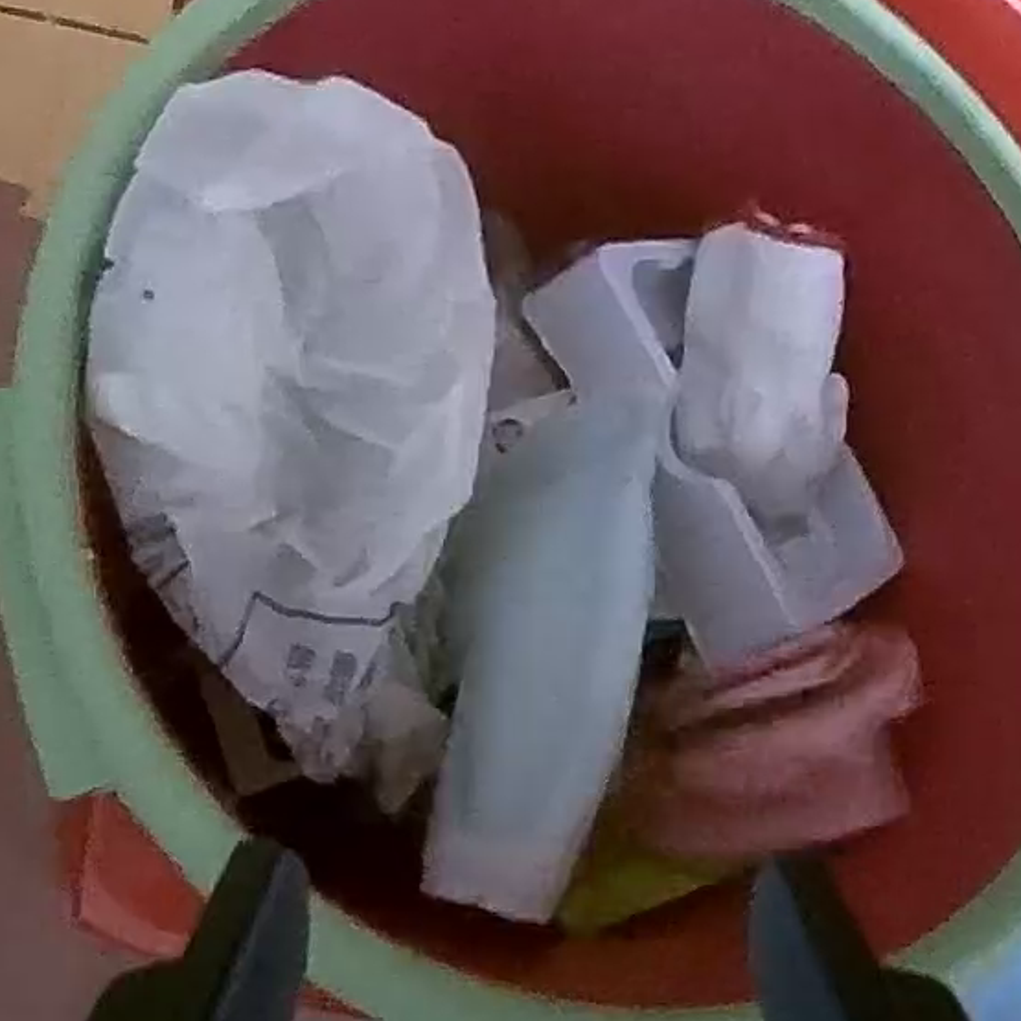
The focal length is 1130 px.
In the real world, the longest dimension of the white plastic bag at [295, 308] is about 112mm.
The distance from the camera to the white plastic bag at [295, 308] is 192mm.
